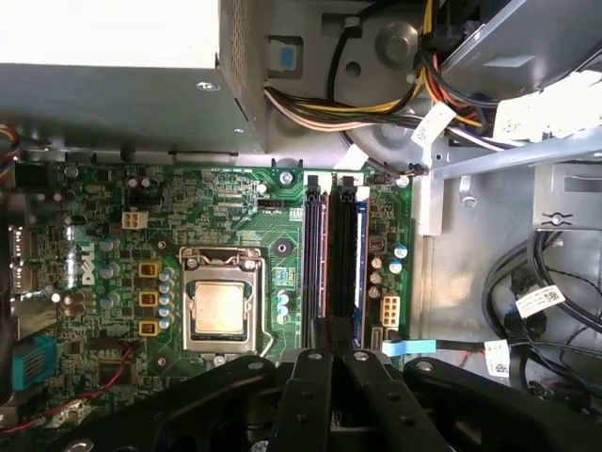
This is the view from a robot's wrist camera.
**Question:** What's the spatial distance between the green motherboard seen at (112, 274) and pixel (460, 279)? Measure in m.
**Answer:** It's about 0.226 metres.

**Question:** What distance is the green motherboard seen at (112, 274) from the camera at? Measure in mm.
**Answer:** Looks like 224 millimetres.

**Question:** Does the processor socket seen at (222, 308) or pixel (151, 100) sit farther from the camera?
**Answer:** It's the processor socket seen at (222, 308).

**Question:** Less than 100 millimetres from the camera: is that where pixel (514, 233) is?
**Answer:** No.

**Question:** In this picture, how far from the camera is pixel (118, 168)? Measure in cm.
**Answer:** I'd estimate 22.7 centimetres.

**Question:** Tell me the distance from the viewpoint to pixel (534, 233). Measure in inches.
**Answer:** 8.9 inches.

